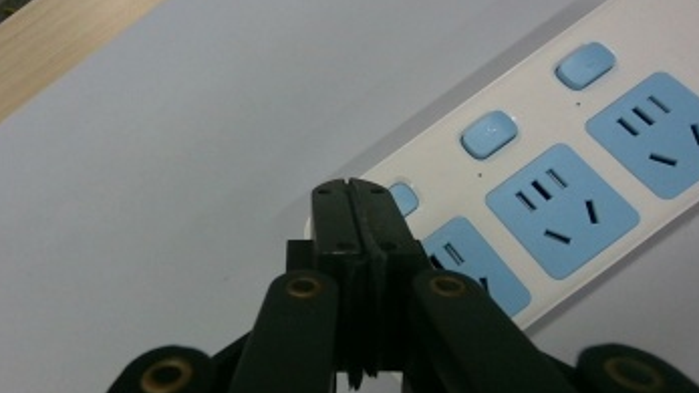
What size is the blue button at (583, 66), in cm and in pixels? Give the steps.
True size: about 1.9 cm
Edge pixels: (564, 81), (607, 48)
Size in pixels = sqrt((607 - 564)^2 + (81 - 48)^2) = 54 px
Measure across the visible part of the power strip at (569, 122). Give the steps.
True size: about 7.0 cm
Edge pixels: (525, 61), (651, 234)
Size in pixels = sqrt((651 - 525)^2 + (234 - 61)^2) = 214 px
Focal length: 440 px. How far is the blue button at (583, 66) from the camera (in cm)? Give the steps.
Distance from the camera = focal length * true size / size in pixels = 440 * 1.9 / 54 = 15.5 cm
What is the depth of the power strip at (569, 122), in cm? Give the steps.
Distance from the camera = focal length * true size / size in pixels = 440 * 7.0 / 214 = 14.4 cm
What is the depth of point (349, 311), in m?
0.081
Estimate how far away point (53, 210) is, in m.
0.216
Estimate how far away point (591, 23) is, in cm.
15.8
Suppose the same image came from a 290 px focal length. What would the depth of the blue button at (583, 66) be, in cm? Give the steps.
Distance from the camera = focal length * true size / size in pixels = 290 * 1.9 / 54 = 10.2 cm
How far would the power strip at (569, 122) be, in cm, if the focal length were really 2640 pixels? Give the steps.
Distance from the camera = focal length * true size / size in pixels = 2640 * 7.0 / 214 = 86.4 cm
